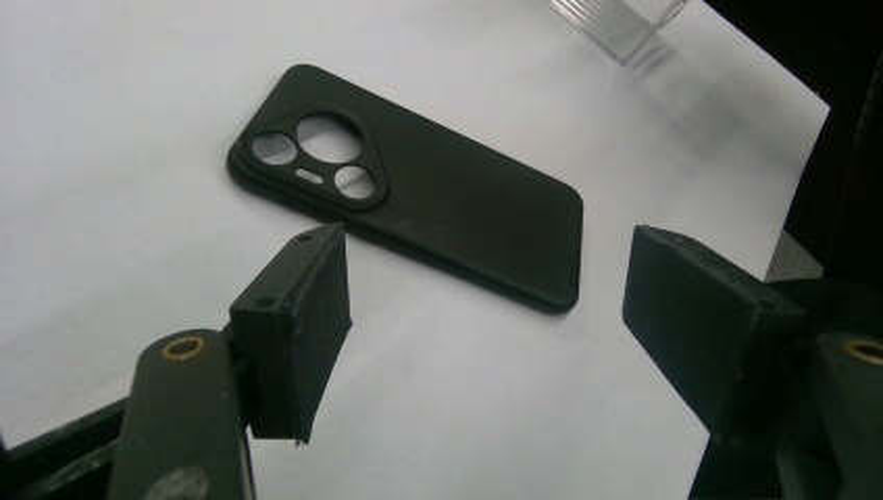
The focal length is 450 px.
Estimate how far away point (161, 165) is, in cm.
17.7
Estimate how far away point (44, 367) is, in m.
0.134
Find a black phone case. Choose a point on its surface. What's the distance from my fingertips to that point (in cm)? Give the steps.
Where the fingertips would meet: at (481, 258), depth ≈ 11.2 cm
Black phone case: at (461, 209), depth ≈ 20.9 cm
Ahead = object depth − fingertip depth = 20.9 − 11.2 = 9.7 cm
Right of the fingertips ≈ -0.1 cm
Down from the fingertips ≈ -2.1 cm
Distance = √(ahead² + right² + down²) = √(9.7² + (-0.1)² + (-2.1)²) = 9.9 cm
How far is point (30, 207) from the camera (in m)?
0.154
